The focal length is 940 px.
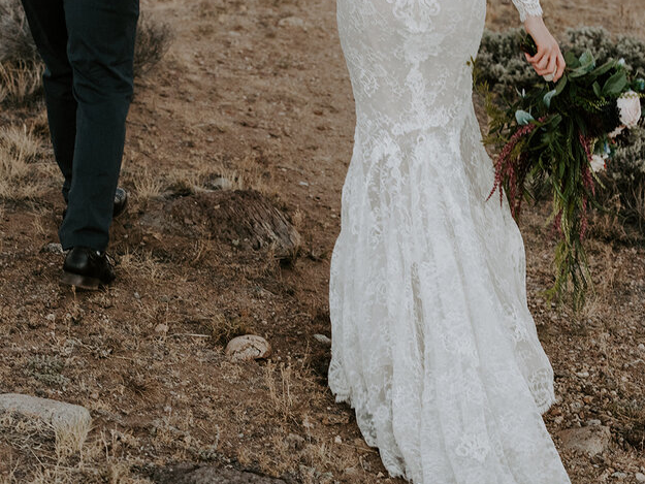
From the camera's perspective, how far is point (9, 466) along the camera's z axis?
294cm

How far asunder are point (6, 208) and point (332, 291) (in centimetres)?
193

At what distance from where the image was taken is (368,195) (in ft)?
11.1

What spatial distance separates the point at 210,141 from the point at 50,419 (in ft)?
10.0

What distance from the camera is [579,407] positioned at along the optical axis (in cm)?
389

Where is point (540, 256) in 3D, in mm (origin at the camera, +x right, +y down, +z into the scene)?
(1214, 80, 5182)

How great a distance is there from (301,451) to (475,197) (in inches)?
43.8

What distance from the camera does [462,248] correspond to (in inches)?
128

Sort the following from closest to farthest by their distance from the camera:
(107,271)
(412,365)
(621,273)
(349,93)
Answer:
(412,365) < (107,271) < (621,273) < (349,93)

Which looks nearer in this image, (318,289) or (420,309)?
(420,309)

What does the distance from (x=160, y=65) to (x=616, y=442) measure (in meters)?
4.61

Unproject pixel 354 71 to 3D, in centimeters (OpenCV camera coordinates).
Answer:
(12, -61, 337)

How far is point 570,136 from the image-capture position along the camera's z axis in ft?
10.7

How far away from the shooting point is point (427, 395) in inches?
126

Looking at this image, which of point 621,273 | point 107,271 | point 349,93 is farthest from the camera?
point 349,93

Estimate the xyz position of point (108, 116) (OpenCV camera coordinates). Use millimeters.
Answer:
(-873, -515, 3929)

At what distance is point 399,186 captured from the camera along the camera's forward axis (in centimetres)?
329

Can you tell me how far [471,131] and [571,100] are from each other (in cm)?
38

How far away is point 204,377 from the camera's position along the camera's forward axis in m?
3.68

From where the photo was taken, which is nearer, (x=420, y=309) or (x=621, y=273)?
(x=420, y=309)

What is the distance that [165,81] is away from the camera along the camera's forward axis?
6.78 meters

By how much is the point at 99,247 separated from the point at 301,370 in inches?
40.1

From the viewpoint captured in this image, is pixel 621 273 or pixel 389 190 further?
pixel 621 273
